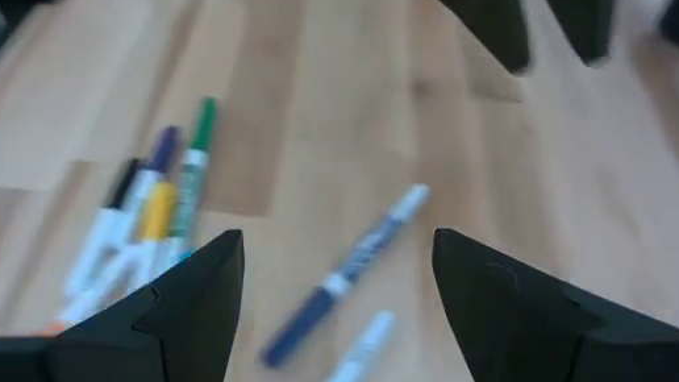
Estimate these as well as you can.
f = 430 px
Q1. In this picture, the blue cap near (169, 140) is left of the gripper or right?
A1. Left

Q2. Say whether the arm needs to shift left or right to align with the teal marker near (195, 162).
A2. Left

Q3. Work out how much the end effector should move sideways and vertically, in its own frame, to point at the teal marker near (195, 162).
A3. 7.4 centimetres left, 3.3 centimetres down

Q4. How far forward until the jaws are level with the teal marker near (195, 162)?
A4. 15.4 centimetres

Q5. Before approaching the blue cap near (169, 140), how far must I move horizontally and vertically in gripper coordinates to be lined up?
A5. 9.4 centimetres left, 2.4 centimetres down

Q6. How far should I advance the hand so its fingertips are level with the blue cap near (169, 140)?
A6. 17.0 centimetres

